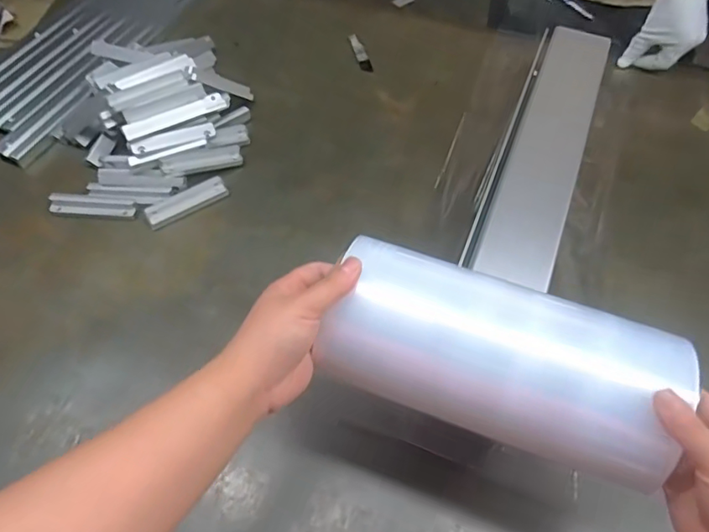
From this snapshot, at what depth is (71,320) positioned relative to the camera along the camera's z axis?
58.1 centimetres

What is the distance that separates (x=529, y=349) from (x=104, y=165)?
57.1cm

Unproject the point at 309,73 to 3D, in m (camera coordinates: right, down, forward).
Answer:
(-0.067, -0.287, 0.811)

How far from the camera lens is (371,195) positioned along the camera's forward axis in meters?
0.67

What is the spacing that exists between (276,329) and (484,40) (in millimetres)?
680

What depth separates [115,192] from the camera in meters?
0.66

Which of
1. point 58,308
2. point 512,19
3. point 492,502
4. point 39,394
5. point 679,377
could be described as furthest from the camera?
point 512,19

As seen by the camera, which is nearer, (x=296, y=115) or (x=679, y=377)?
(x=679, y=377)

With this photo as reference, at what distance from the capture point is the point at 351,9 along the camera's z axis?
0.89m

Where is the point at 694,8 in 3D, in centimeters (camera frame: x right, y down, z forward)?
(45.7, -34.6, 72.8)

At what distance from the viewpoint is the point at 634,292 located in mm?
602

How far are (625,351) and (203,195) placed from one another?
495 millimetres

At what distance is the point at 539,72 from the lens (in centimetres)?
68.3

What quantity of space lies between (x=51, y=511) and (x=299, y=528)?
0.860ft

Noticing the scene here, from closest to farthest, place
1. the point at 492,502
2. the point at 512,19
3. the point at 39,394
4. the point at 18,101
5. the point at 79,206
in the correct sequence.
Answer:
the point at 492,502 < the point at 39,394 < the point at 79,206 < the point at 18,101 < the point at 512,19

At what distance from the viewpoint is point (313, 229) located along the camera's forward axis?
2.127 feet

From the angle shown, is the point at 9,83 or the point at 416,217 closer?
the point at 416,217

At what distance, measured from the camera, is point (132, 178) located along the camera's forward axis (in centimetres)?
66.7

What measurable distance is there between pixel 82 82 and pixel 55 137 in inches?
3.87

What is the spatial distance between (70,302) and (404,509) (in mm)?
410

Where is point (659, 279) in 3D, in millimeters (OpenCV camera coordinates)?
(344, 15, 611)

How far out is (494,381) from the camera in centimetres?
36.0

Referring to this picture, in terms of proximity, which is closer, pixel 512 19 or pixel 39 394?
pixel 39 394
